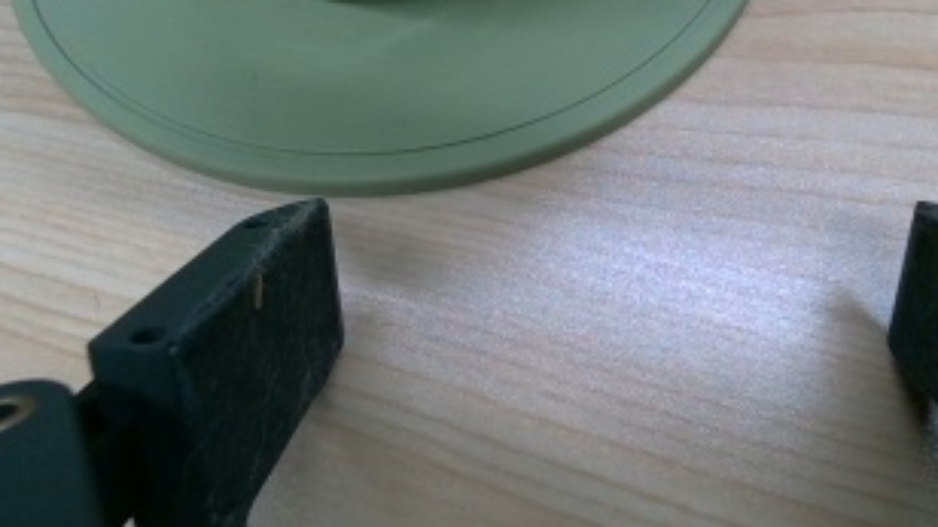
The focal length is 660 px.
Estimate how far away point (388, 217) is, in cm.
10.9
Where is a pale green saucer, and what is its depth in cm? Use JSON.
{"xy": [303, 77], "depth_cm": 11.7}
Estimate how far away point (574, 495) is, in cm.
9.0
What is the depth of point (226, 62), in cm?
11.8
